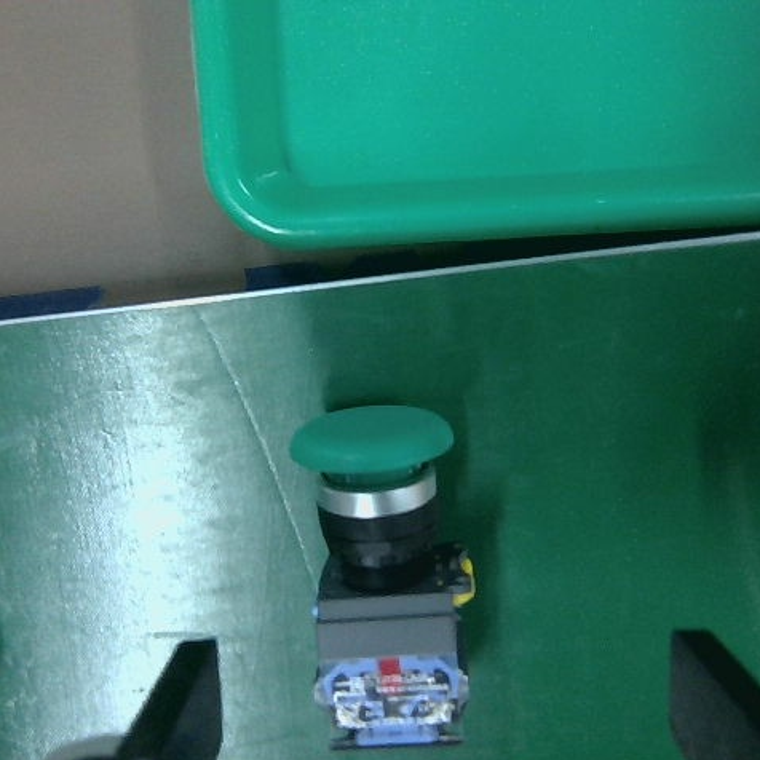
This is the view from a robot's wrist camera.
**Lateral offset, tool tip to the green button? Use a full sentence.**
In the left-right direction, the green button is displaced from the claw by 1.8 cm left.

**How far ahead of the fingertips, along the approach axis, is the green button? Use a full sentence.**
Along the tool axis, the green button sits beyond the tool tip by 1.9 cm.

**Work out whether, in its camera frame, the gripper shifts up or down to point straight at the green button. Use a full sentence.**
To point right at the green button, the image-frame shift for the gripper is up.

